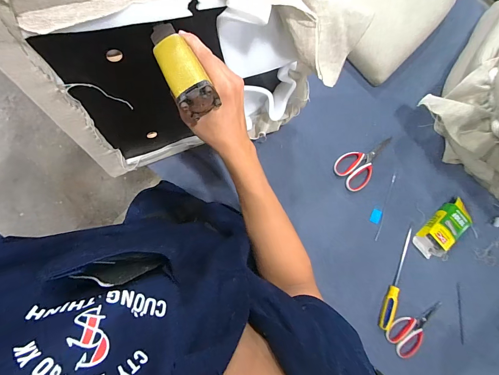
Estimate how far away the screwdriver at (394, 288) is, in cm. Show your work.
Edge pixels: (410, 228), (383, 331)
Physical span across the line of sight ≈ 28.7 cm
Apparent span = √((410 - 383)² + (331 - 228)²) = 106 px
Focal length ≈ 280 px
Distance from the camera = focal length · physical span / apparent span = 280 · 28.7 / 106 = 75.8 cm
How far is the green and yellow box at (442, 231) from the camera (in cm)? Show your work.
Edge pixels: (464, 205), (420, 253)
Physical span across the line of sight ≈ 17.9 cm
Apparent span = √((464 - 420)² + (253 - 205)²) = 65 px
Distance from the camera = focal length · physical span / apparent span = 280 · 17.9 / 65 = 77.1 cm
